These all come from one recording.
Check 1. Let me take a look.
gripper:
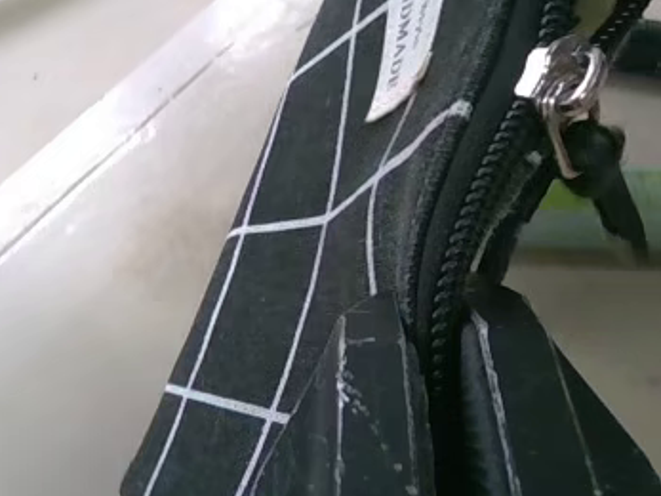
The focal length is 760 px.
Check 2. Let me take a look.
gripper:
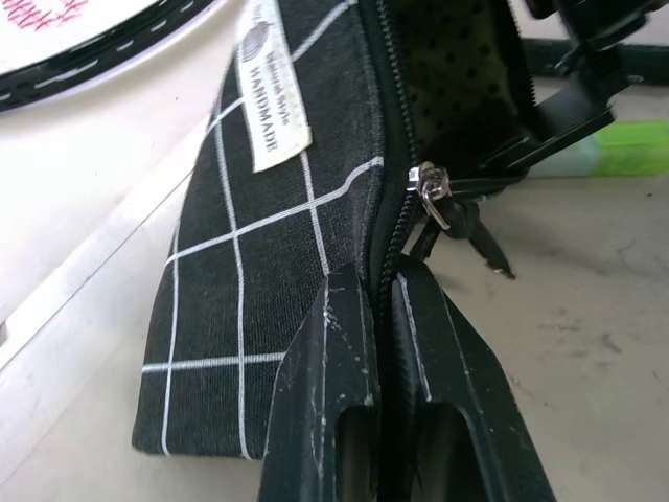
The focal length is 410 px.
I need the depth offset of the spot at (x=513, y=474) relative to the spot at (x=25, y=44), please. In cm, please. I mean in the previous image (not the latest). -22.1 centimeters
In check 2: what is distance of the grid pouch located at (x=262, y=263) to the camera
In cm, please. 12.6 centimeters
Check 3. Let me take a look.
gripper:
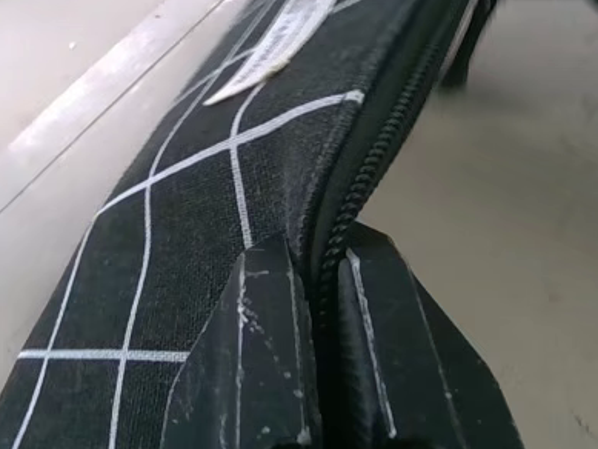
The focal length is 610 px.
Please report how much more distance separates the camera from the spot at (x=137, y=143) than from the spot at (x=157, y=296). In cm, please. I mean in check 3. 7.9 centimeters
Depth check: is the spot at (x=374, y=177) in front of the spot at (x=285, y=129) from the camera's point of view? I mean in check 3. yes
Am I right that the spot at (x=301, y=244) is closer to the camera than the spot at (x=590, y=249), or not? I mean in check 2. yes
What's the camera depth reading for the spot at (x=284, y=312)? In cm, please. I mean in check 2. 11.7 centimeters
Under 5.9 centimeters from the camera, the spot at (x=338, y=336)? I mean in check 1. no
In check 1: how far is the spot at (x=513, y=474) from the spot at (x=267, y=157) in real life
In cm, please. 14.1 centimeters
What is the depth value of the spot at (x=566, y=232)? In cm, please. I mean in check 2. 16.7 centimeters
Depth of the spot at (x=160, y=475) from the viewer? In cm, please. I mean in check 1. 15.7 centimeters
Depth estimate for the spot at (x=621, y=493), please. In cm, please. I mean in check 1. 5.9 centimeters
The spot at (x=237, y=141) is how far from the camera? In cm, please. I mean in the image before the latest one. 14.6 centimeters
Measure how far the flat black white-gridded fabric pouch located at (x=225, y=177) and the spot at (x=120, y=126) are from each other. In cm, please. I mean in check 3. 10.0 centimeters
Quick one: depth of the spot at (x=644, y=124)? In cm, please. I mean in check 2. 17.2 centimeters
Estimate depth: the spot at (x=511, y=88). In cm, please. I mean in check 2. 13.8 centimeters
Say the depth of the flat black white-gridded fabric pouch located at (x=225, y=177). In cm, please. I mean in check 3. 12.6 centimeters
